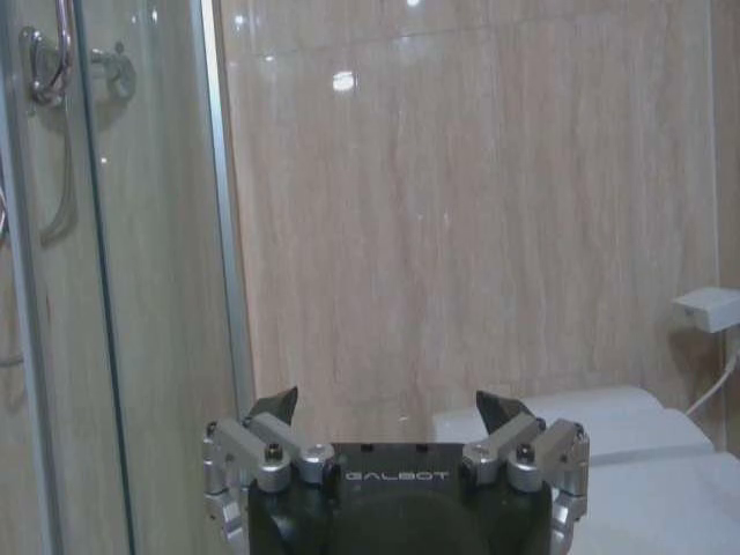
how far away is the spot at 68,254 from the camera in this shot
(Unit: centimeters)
approximately 43.3 cm
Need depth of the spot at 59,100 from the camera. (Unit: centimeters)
approximately 42.4 cm
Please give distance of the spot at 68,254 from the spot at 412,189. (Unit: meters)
approximately 0.609 m
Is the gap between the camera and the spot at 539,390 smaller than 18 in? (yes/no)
no
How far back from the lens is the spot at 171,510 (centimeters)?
approximately 58.8 cm
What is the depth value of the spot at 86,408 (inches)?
approximately 17.4 in
